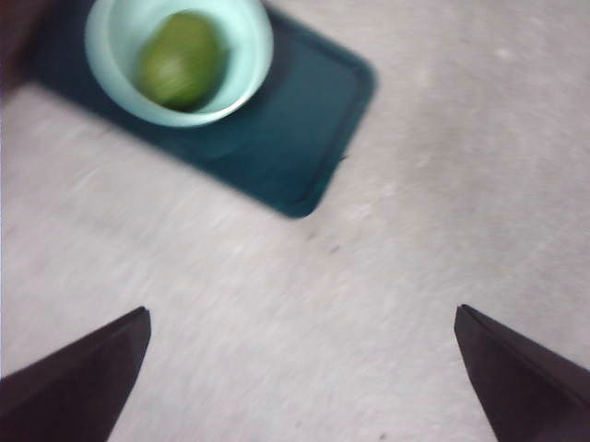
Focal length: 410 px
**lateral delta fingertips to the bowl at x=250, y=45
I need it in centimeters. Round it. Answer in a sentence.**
The side-to-side move that centers the gripper on the bowl at x=250, y=45 is 4 centimeters to the left.

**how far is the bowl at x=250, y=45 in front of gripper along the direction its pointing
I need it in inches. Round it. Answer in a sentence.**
In the gripper's forward direction, the gap from the tips to the bowl at x=250, y=45 measures 10 inches.

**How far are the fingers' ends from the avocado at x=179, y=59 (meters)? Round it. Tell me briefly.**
The avocado at x=179, y=59 lies roughly 0.26 meters from the fingertips.

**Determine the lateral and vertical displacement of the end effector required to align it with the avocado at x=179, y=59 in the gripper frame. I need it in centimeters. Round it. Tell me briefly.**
Go 9 centimeters to the left and 7 centimeters up.

